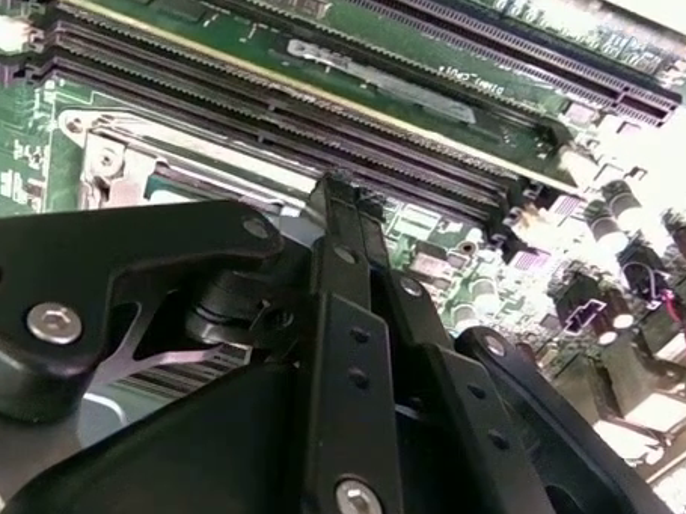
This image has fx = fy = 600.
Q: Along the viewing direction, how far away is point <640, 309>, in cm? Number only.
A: 20.2
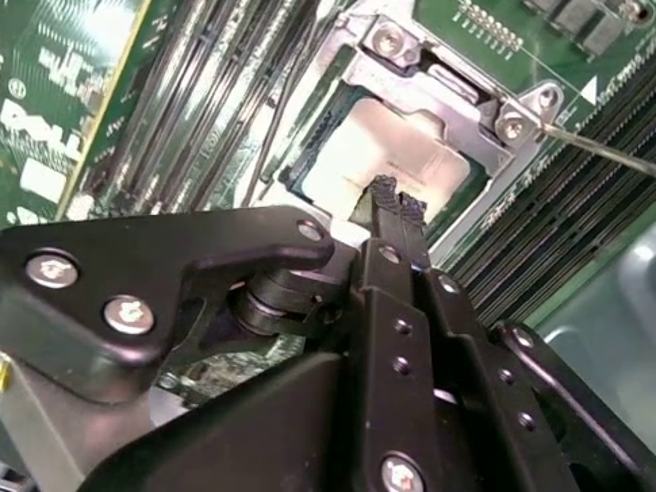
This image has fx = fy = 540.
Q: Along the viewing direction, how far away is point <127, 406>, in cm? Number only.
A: 7.2
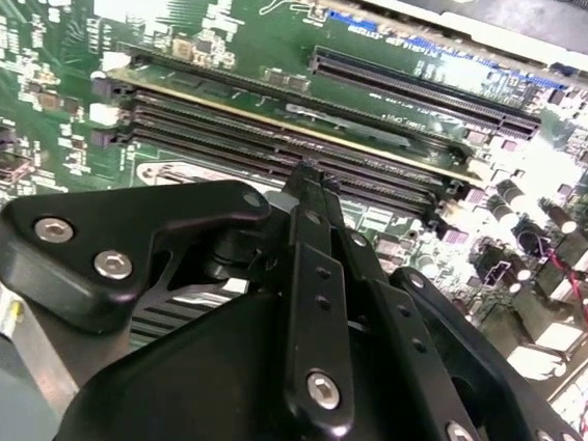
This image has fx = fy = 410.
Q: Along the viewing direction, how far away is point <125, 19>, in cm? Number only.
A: 15.2
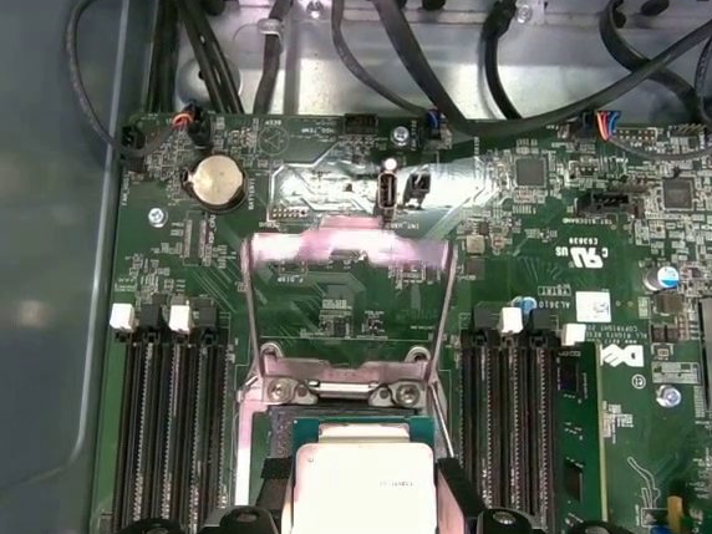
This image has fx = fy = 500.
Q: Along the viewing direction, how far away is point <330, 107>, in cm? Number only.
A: 21.6
